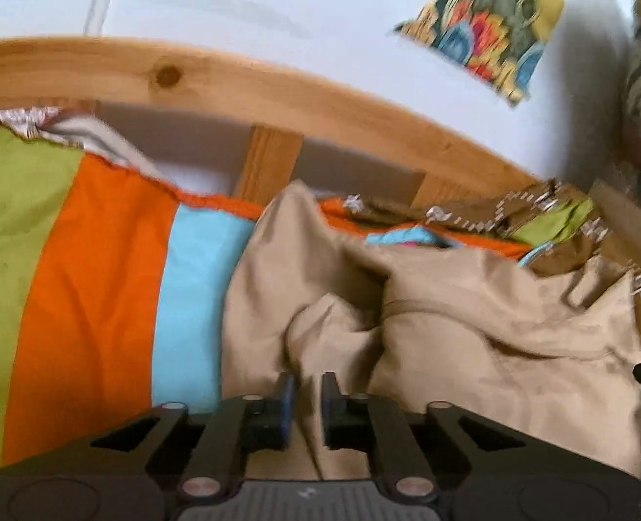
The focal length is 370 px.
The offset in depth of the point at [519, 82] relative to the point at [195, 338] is 190mm.
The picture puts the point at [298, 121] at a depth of 307mm.
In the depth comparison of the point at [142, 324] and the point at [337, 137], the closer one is the point at [142, 324].
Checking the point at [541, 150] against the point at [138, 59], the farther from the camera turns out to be the point at [541, 150].
